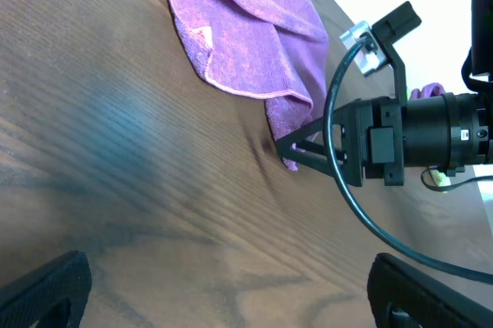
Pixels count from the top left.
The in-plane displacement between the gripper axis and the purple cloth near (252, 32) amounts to 1.1 in to the right and 2.0 in up.
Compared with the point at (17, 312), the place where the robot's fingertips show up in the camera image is higher.
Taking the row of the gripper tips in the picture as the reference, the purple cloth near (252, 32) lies above it.
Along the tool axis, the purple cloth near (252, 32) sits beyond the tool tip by 11.7 in.
